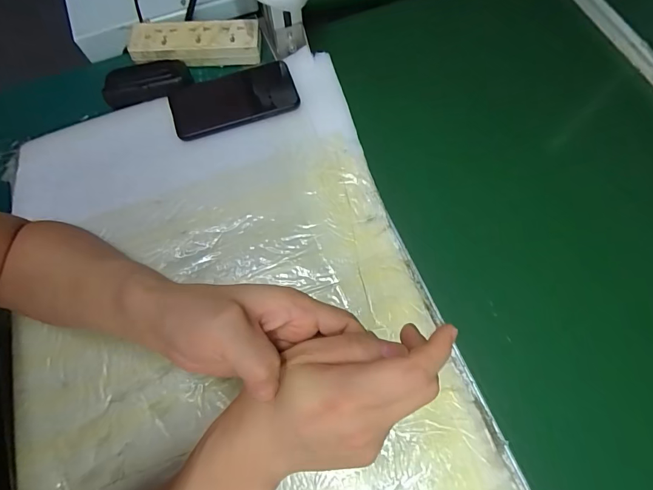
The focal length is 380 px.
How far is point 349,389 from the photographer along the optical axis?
0.653ft

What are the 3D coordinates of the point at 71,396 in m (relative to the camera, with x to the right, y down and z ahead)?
(-0.250, 0.149, 0.372)

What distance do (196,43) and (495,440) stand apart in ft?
1.90

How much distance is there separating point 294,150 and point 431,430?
0.34 m

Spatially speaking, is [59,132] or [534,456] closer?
[59,132]

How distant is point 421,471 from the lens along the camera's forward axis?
1.117ft

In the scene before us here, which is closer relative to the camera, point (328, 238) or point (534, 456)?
point (328, 238)

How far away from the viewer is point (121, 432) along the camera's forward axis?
36.2cm

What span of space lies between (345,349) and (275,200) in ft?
0.86

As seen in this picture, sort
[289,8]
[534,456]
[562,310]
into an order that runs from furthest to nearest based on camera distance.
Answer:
[562,310] → [534,456] → [289,8]

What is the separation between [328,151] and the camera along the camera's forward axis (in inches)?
18.13

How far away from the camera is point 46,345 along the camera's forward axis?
1.267 ft

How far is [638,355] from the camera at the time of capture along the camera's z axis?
25.77 inches

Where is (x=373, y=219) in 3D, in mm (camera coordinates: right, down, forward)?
(53, -28, 429)

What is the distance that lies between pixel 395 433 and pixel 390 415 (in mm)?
168

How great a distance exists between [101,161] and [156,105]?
0.10m

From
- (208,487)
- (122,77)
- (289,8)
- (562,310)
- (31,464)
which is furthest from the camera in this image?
(562,310)

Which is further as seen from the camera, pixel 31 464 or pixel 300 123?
pixel 300 123

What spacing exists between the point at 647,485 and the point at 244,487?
0.67 meters

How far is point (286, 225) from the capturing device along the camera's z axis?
0.43m

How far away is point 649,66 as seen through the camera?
1.699 ft

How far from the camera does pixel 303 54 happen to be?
50.7 cm

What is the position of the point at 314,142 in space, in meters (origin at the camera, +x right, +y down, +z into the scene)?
(-0.015, -0.126, 0.468)
